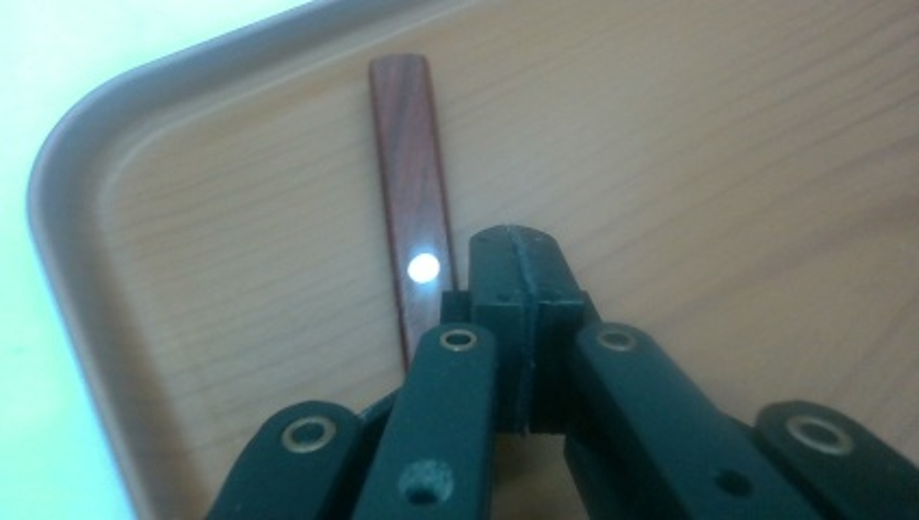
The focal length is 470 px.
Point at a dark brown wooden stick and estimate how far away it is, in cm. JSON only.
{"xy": [399, 76], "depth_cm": 12.4}
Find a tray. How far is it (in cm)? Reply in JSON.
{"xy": [688, 135], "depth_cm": 13.8}
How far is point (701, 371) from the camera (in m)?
0.113
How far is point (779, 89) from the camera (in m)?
0.147
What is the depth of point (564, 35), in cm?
14.8
